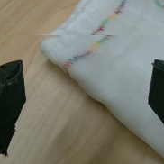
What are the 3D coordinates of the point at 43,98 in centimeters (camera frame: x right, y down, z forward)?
(-2.9, 1.3, 14.8)

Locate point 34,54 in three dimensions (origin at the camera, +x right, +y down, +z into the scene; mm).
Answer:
(-41, -24, 166)

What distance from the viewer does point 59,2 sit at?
0.627 ft

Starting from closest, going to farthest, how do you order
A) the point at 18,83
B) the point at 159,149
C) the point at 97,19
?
1. the point at 18,83
2. the point at 159,149
3. the point at 97,19

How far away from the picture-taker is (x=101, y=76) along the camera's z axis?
5.86 inches

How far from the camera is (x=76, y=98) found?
14.7 cm

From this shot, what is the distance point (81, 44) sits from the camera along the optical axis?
0.160 meters

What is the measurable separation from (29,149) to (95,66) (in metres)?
0.077

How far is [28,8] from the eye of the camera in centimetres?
19.0

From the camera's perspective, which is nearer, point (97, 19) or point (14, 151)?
point (14, 151)

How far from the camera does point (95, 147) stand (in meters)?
0.131

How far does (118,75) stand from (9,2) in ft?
0.445

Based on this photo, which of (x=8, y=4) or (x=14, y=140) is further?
(x=8, y=4)

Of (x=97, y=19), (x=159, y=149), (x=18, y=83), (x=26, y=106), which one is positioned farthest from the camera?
(x=97, y=19)

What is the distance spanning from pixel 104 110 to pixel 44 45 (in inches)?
2.83

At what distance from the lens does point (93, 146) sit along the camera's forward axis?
0.131 m

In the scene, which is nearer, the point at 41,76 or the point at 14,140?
the point at 14,140

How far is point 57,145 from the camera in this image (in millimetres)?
133

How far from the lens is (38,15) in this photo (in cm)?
18.5

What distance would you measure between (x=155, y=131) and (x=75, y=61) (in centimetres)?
7.5

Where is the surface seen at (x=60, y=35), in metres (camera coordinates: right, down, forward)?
(-0.019, -0.040, 0.166)

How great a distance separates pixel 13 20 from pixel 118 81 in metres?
0.117

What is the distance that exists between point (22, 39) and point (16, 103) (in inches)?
3.93
